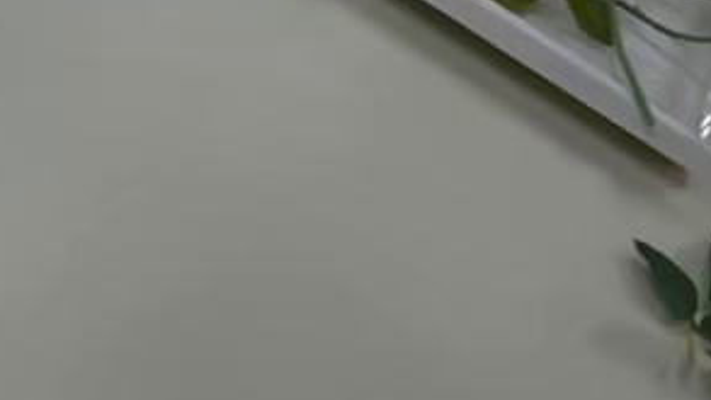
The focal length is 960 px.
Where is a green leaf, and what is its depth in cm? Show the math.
Location: (678, 296)
Edge pixels: (649, 246), (693, 319)
Size in the image = sqrt((693 - 649)^2 + (319 - 246)^2) = 85 px
Physical size ≈ 5.3 cm
Distance from the camera = focal length * physical size / size in the image = 960 * 5.3 / 85 = 59.9 cm
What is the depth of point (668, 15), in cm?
76.0
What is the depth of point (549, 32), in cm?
69.5
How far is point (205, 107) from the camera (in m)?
0.539
